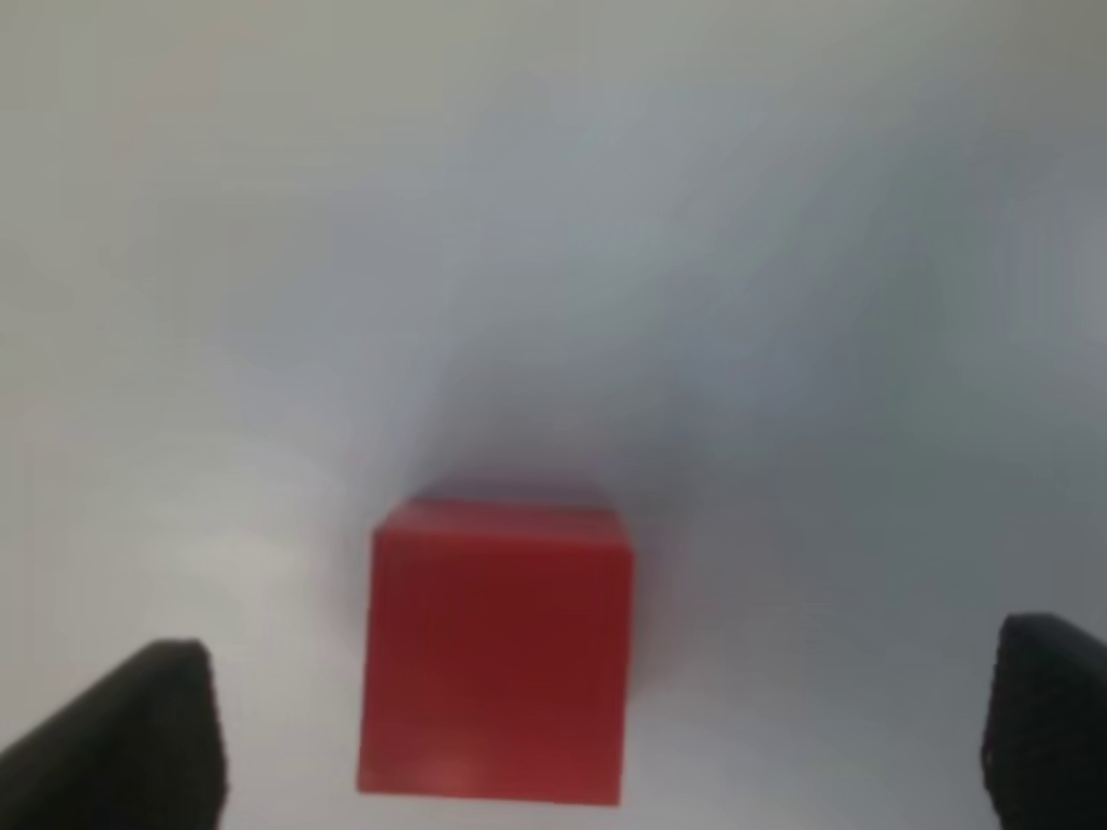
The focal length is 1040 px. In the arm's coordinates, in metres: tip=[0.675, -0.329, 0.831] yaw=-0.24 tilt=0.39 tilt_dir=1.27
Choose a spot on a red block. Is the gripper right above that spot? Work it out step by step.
Red block: at (497, 661)
Going straight down, the gripper lands at: (575, 631)
Offset right in the picture ≈ -0.011 m
Offset up in the picture ≈ -0.004 m
Picture right, in the arm's axes = (cos(yaw), sin(yaw)) = (cos(-0.24), sin(-0.24)) = (0.971, -0.238)
Picture up, in the arm's axes = (-sin(yaw), cos(yaw)) = (0.238, 0.971)
Move = offset right × picture right + offset up × picture up = -0.011 × (0.971, -0.238) + (-0.004) × (0.238, 0.971) = (-0.012, -0.001) m
New position = tip + move = (0.675, -0.329) + (-0.012, -0.001) = (0.663, -0.330) m
Distance to move = √((-0.012)² + (-0.001)²) = 0.012 m
Lined up (within 0.02 m)? 0.012 < 0.02, so yes
